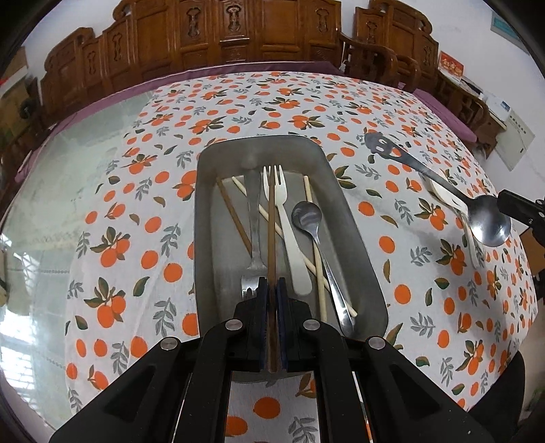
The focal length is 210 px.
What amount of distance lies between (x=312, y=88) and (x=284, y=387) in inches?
21.42

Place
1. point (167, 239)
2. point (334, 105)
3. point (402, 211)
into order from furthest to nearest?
point (334, 105), point (402, 211), point (167, 239)

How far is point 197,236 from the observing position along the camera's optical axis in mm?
150

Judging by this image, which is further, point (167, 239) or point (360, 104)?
point (360, 104)

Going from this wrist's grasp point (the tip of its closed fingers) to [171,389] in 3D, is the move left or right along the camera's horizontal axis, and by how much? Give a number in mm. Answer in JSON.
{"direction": "left", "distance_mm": 32}

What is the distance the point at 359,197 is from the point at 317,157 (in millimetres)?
75

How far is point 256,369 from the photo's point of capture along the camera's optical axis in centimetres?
6.5

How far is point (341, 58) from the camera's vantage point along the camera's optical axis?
825 millimetres

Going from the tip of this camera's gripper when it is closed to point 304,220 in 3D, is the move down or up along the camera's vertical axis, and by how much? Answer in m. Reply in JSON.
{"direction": "up", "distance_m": 0.046}

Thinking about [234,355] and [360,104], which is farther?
[360,104]

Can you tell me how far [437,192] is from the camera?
0.770ft

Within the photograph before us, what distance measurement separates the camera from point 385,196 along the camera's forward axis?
0.786ft

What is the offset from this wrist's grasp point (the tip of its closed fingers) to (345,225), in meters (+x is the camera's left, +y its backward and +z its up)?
(-0.061, -0.035, 0.040)

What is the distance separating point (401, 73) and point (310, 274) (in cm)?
99.9

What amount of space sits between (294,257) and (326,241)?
0.132 ft

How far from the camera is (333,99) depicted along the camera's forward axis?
37.8 centimetres

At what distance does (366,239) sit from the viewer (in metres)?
0.208

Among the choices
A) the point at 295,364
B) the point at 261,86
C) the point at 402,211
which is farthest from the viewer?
the point at 261,86

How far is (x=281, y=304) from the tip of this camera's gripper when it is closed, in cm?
3.7

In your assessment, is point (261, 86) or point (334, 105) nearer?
point (334, 105)

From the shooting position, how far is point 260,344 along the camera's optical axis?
0.072 metres

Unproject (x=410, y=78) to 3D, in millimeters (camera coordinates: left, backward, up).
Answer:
(-555, -526, 613)

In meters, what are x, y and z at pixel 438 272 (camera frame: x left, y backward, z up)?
(-0.198, -0.188, -0.049)

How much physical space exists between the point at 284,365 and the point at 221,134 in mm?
312

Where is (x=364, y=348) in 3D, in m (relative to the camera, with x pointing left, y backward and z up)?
(-0.035, -0.065, -0.044)

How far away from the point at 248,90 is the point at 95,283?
0.450 meters

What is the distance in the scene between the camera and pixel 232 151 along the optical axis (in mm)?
209
